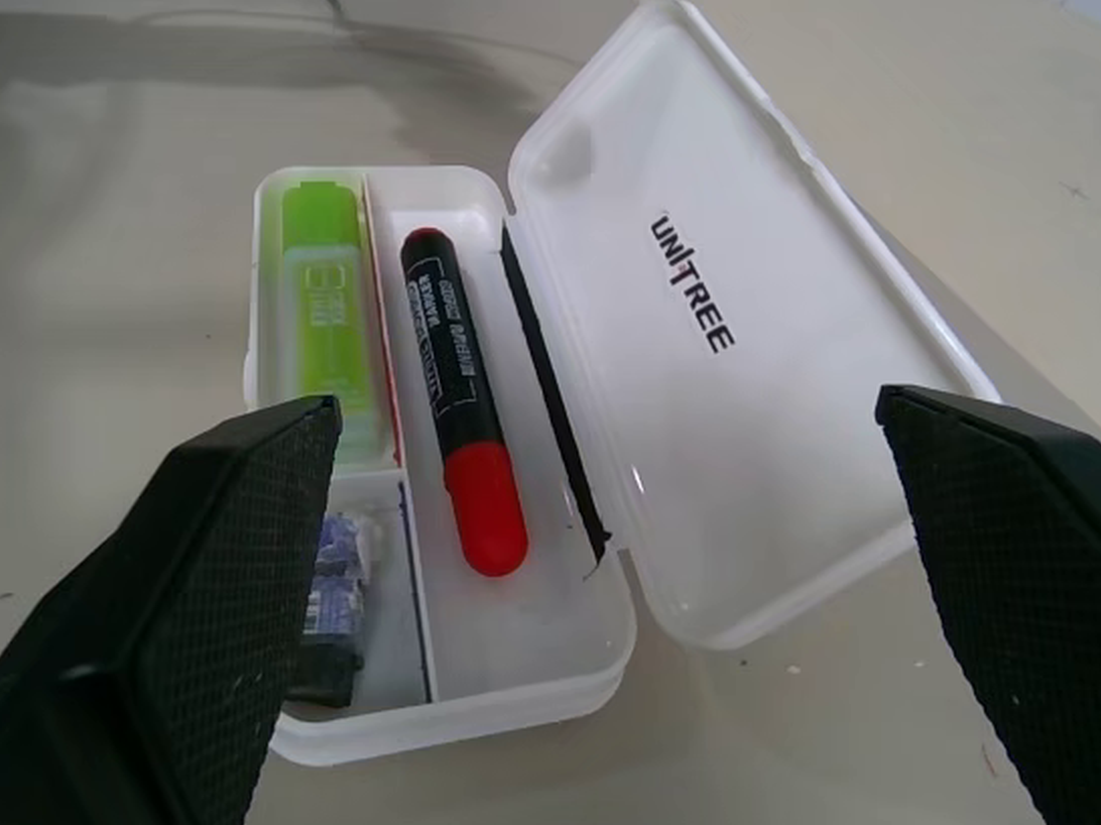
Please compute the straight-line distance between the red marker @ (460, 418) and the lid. 83 millimetres
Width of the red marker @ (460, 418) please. 17 millimetres
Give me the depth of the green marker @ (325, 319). 242 millimetres
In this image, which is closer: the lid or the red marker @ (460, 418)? the lid
